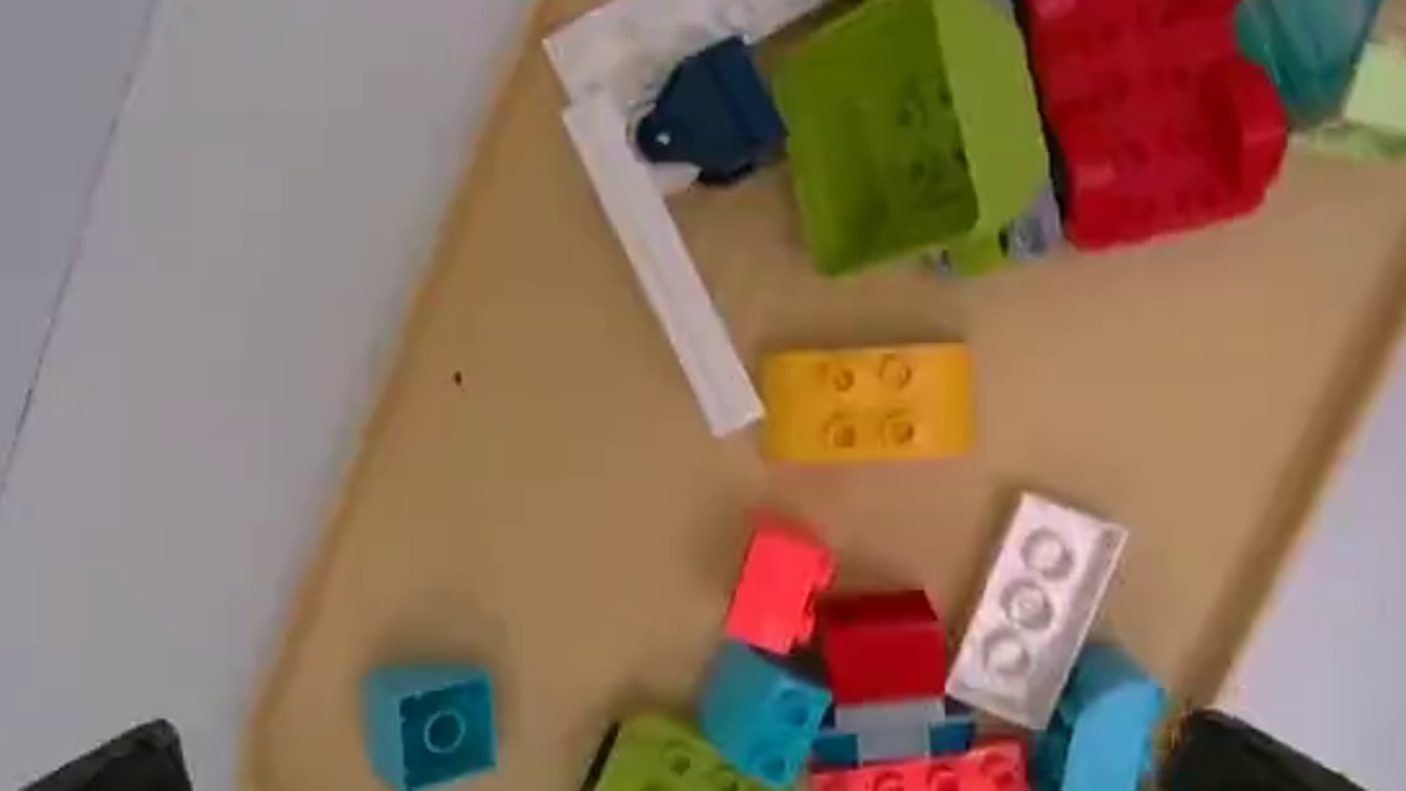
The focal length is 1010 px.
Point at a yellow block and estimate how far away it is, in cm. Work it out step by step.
Position in the image: (863, 403)
Edges: (864, 348), (868, 458)
Size in pixels = √((868 − 864)² + (458 − 348)²) = 110 px
Actual size ≈ 3.2 cm
Depth = focal length × actual size / size in pixels = 1010 × 3.2 / 110 = 29.4 cm
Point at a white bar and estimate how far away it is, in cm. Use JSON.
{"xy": [663, 269], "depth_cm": 26.9}
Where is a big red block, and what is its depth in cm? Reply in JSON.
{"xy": [1144, 52], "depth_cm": 26.2}
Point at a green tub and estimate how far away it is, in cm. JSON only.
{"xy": [912, 130], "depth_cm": 25.0}
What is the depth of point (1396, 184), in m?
0.281
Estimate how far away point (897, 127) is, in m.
0.254
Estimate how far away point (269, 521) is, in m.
0.337
